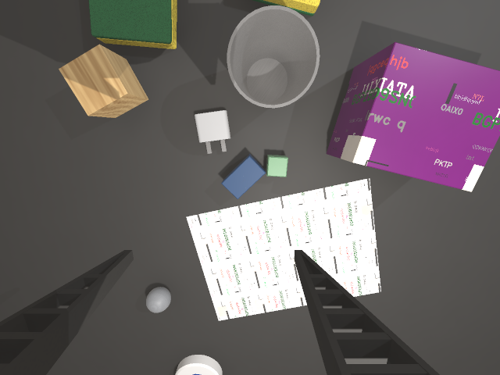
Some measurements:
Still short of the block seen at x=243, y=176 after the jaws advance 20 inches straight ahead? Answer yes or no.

no

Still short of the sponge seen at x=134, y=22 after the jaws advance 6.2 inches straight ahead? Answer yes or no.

yes

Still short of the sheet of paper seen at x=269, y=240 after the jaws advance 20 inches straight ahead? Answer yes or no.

no

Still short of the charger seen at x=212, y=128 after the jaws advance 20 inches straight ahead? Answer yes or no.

no

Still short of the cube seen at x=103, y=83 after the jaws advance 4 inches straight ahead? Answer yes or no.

yes

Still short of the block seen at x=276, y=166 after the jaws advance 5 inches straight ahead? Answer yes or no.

yes

